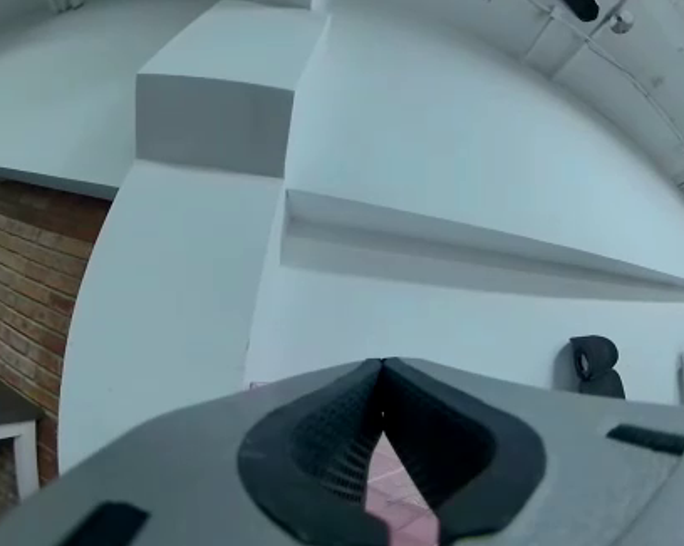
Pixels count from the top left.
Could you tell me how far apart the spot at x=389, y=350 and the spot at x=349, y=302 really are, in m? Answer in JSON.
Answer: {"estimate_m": 0.18}
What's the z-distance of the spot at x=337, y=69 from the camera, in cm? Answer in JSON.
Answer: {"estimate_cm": 78}
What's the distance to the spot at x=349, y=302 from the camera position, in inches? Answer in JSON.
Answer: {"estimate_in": 28}
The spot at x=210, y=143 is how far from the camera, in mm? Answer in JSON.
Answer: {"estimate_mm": 526}
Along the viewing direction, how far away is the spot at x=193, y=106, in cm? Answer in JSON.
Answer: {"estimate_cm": 47}
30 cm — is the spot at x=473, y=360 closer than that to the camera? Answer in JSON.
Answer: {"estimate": false}
